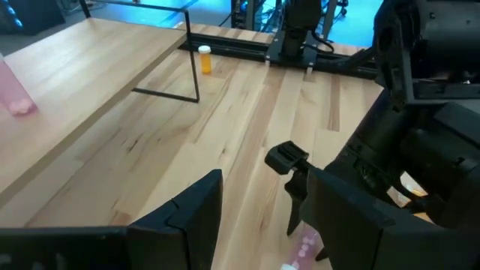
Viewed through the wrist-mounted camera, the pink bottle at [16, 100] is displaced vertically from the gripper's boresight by 0.9 cm up.
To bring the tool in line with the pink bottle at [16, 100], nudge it left.
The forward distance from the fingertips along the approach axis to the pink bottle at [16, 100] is 13.9 cm.
